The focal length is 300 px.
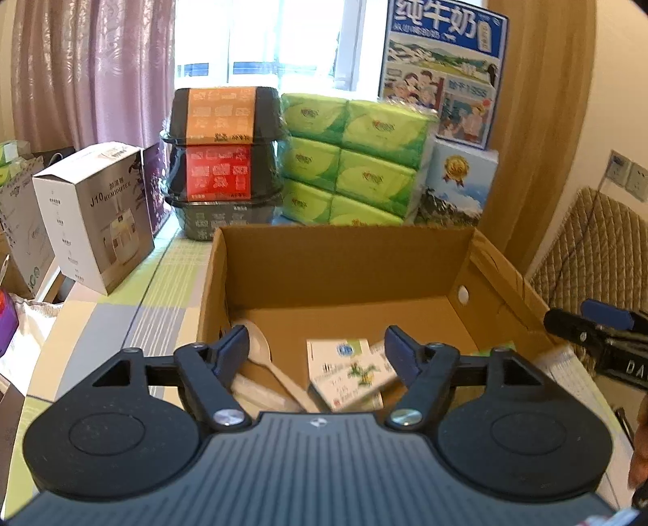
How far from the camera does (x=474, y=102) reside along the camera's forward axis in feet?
1.463

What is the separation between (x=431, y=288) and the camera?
0.428m

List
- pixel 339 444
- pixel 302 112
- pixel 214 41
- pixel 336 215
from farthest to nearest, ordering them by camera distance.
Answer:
pixel 214 41 > pixel 336 215 > pixel 302 112 > pixel 339 444

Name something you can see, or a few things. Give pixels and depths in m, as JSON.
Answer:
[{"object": "white-and-green medicine carton", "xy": [348, 374], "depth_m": 0.272}, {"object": "open cardboard box", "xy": [344, 263], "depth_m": 0.363}, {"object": "pale wooden spoon", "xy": [259, 348], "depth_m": 0.328}, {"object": "white humidifier box", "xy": [93, 214], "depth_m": 0.301}, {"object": "blue milk carton box", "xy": [441, 77], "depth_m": 0.435}, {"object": "checked tablecloth", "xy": [133, 306], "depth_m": 0.357}]

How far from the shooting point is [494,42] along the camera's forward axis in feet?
1.204

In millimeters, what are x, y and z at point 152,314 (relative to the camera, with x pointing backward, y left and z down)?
(-353, 224, 76)

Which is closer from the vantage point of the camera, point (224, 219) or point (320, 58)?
point (224, 219)

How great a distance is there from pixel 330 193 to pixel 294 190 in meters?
0.078

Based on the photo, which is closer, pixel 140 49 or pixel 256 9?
pixel 140 49

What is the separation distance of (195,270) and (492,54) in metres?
0.631

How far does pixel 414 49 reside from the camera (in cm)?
41.5

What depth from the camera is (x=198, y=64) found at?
3.896ft

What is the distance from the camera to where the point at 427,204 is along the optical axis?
1.809 ft

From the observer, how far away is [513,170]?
67.3 cm

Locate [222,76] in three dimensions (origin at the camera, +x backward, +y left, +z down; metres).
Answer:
(-1.212, 0.472, -0.871)

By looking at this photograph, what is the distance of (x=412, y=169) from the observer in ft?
1.384

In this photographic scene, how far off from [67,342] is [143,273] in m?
0.169

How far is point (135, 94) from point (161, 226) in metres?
0.966
